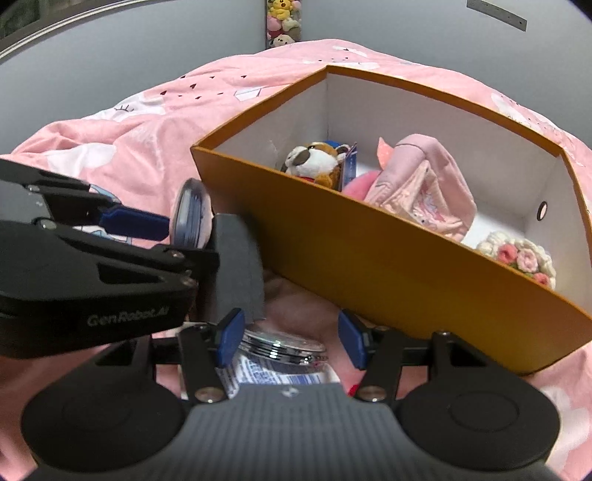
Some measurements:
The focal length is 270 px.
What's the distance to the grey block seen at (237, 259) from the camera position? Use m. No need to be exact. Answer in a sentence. I'd say 0.18 meters.
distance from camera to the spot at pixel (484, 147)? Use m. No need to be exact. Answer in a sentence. It's roughly 0.24 meters from the lens.
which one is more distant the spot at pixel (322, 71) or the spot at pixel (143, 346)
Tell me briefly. The spot at pixel (322, 71).
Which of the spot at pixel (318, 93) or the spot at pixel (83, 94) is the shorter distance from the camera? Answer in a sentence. That would be the spot at pixel (318, 93).
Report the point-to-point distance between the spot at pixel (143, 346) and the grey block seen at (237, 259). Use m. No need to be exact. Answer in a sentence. It comes to 0.11 meters.
